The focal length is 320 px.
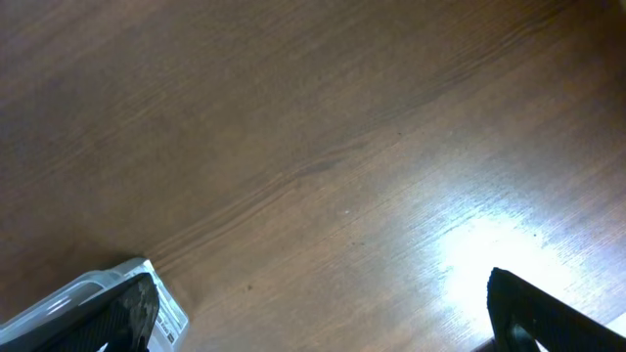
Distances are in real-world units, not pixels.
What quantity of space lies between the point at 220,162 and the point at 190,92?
0.307ft

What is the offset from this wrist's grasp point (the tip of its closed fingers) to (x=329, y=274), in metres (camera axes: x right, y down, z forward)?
(0.024, 0.092, 0.309)

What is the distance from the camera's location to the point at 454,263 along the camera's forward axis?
411 mm

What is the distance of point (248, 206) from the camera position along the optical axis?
1.296 feet

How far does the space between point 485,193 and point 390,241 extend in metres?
0.138

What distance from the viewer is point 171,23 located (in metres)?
0.384

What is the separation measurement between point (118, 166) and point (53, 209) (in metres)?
0.096

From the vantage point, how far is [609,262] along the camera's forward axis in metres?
0.421

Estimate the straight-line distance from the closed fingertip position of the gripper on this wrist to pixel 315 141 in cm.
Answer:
31.1

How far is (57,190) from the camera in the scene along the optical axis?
38.5cm

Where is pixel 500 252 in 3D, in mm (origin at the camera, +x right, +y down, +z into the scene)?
(250, 102, 413)

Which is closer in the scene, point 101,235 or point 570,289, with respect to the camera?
point 101,235

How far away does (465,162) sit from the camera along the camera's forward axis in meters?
0.406

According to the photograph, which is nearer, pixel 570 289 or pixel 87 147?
pixel 87 147

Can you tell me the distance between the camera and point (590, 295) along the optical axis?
42.1cm

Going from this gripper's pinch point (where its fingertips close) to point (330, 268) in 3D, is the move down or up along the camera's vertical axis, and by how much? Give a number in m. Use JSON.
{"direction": "down", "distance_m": 0.084}

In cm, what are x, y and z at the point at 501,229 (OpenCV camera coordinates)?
(25.0, 7.1, 41.2)

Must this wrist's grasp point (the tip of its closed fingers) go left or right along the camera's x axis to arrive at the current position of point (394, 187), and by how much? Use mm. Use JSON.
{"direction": "right", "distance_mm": 108}

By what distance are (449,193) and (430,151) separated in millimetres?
60

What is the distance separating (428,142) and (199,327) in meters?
0.374

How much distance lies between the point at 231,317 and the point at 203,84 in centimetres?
29.3

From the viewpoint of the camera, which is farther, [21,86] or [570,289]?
[570,289]

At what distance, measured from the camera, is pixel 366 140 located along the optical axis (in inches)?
15.71

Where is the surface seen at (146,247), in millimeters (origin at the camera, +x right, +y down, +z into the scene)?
(-203, 90, 391)

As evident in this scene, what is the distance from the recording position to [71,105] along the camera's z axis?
382 mm
